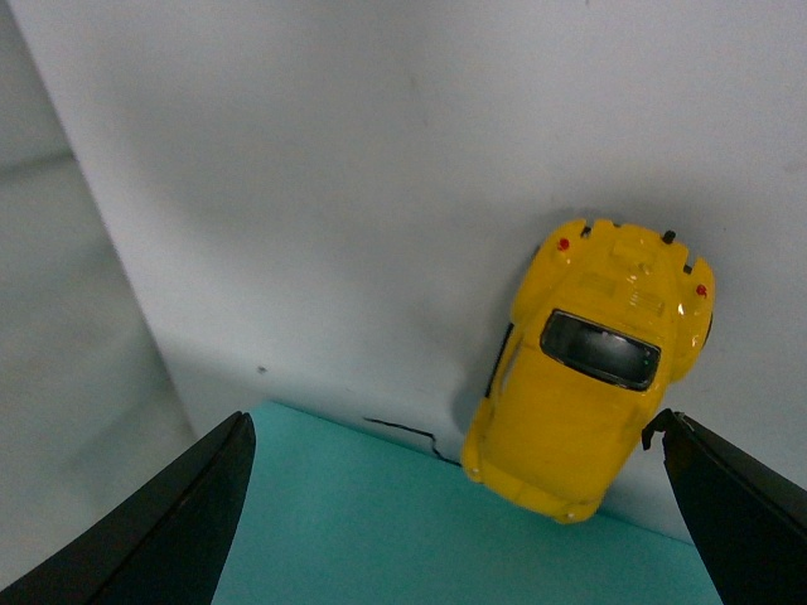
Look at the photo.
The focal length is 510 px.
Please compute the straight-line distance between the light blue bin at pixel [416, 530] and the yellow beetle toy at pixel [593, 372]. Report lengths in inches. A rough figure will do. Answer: 4 inches.
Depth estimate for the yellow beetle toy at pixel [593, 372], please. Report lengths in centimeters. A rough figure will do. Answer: 11 centimeters.
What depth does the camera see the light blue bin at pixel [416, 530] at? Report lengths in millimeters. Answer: 174 millimeters.
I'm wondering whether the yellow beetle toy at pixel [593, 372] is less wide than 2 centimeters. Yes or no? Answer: No.
